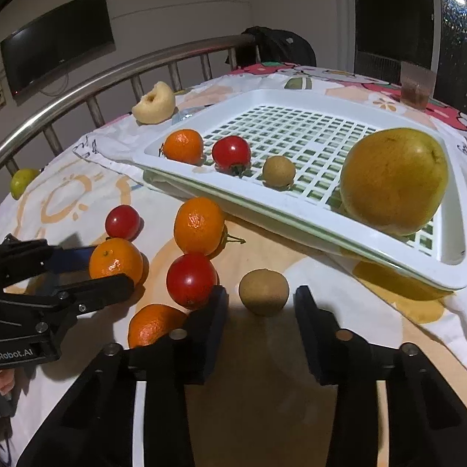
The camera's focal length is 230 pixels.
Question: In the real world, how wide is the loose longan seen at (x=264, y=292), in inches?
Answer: 1.1 in.

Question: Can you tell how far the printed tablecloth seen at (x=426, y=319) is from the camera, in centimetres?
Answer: 10.4 cm.

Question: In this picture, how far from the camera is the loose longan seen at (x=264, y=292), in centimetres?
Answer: 11.5 cm.

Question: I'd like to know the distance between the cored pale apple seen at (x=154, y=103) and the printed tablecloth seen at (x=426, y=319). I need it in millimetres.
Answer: 451 mm.

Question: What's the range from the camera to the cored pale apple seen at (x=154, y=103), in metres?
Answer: 0.318 m.

